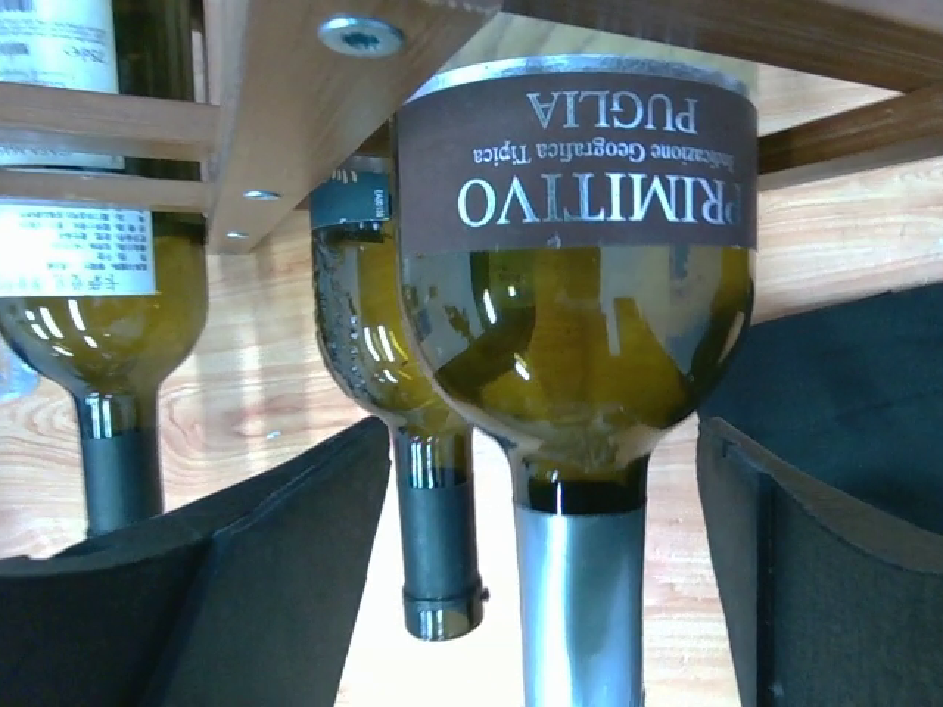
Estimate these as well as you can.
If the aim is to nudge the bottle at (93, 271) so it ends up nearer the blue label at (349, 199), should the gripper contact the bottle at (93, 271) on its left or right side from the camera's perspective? left
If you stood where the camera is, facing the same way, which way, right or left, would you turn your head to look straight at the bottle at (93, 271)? left
